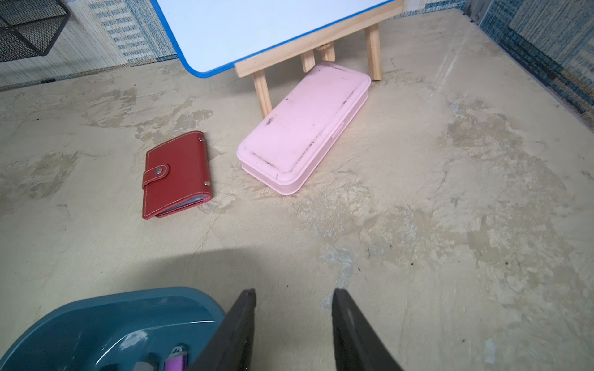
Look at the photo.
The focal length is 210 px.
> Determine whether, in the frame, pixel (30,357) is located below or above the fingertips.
below
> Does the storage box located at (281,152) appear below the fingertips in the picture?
no
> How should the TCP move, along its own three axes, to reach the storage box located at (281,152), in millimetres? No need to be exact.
16 left, 10 up, 168 forward
